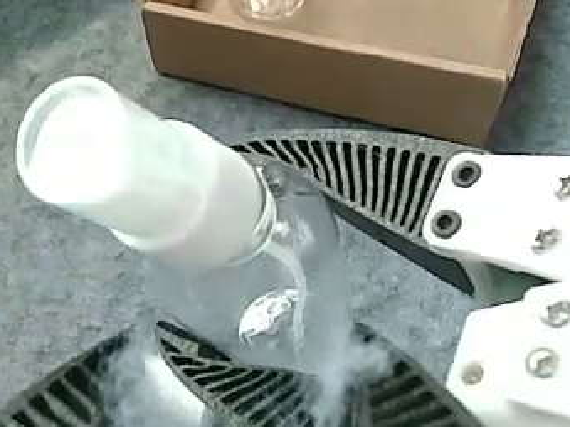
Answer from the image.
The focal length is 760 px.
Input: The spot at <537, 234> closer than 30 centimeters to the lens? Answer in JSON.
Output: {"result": true}
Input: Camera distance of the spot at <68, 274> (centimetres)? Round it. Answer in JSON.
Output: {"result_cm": 30}
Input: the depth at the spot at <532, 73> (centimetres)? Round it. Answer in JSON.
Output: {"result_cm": 36}
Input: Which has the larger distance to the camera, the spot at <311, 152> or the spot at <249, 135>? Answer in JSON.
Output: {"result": "spot at <249, 135>"}
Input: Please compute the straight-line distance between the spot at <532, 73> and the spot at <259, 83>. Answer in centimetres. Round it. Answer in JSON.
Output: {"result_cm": 12}
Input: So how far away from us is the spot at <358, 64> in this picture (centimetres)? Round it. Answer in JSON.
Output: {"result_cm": 31}
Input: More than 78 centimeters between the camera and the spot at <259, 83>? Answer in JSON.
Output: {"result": false}
